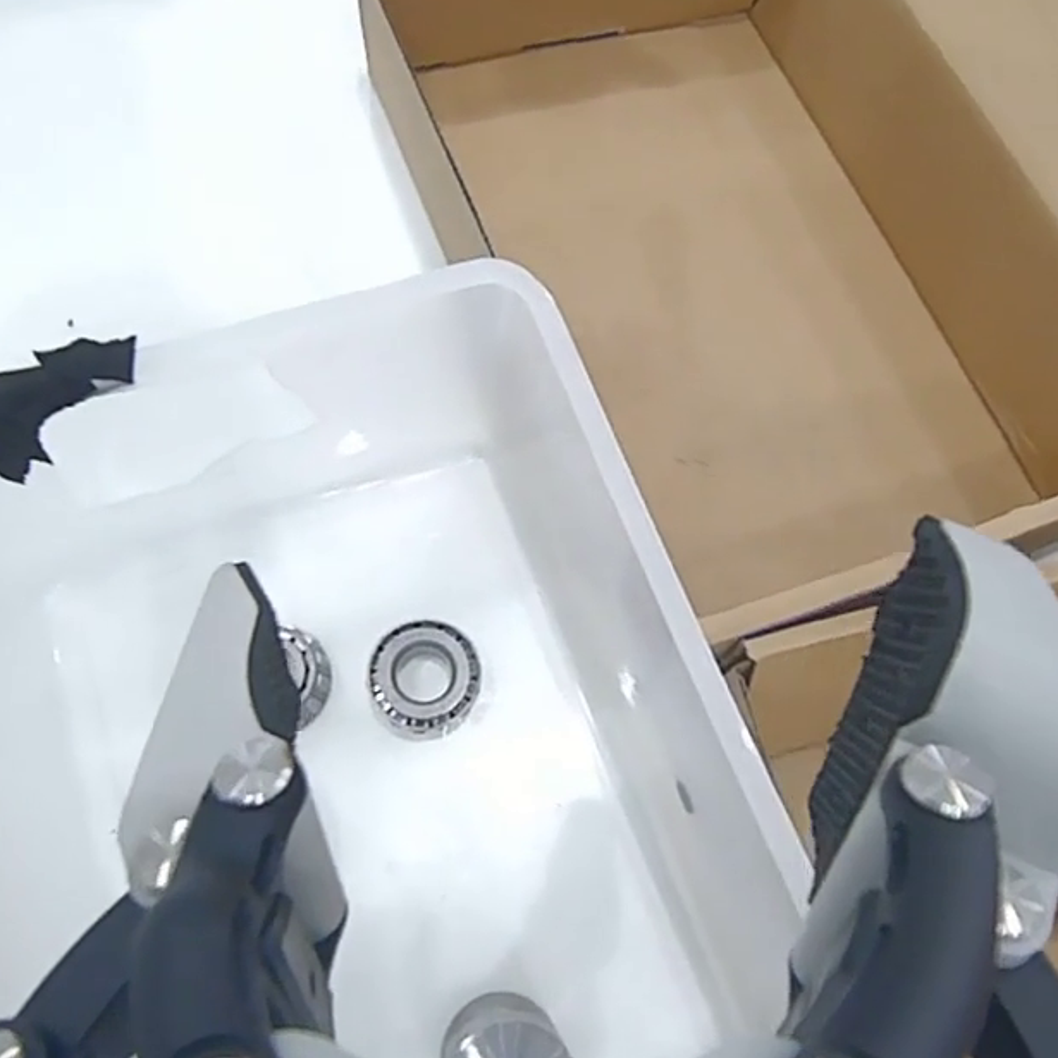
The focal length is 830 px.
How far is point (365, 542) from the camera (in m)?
0.305
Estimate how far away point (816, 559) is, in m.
0.317
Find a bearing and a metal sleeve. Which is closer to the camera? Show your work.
Bearing: at (422, 680), depth ≈ 28.5 cm
Metal sleeve: at (513, 1043), depth ≈ 21.2 cm
Comparison: 21.2 < 28.5
Closer to the camera: metal sleeve
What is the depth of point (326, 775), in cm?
27.7
